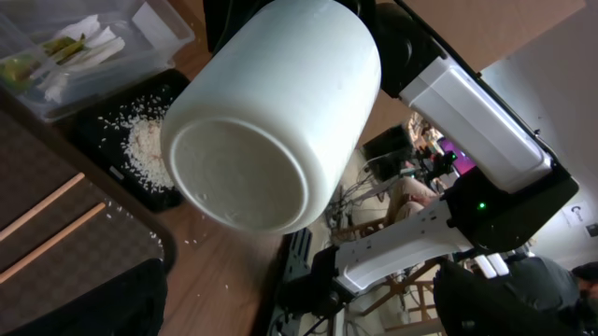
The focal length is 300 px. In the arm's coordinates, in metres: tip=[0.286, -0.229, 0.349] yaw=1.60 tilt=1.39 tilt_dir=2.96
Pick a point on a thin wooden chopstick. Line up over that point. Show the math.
Thin wooden chopstick: at (67, 186)
Where the gripper would land: below the picture
Error right in the picture ~ -0.063 m
Error up in the picture ~ 0.218 m
Picture right, in the arm's axes = (cos(yaw), sin(yaw)) = (cos(1.60), sin(1.60)) = (-0.029, 1.000)
Picture up, in the arm's axes = (-sin(yaw), cos(yaw)) = (-1.000, -0.029)
Move = error right * picture right + error up * picture up = -0.063 * (-0.029, 1.000) + 0.218 * (-1.000, -0.029) = (-0.216, -0.069) m
Target = tip + move = (0.286, -0.229) + (-0.216, -0.069) = (0.070, -0.298) m
Length of the move = sqrt((-0.216)**2 + (-0.069)**2) = 0.227 m
Lined up before the move (within 0.02 m)? 0.227 >= 0.02, so no
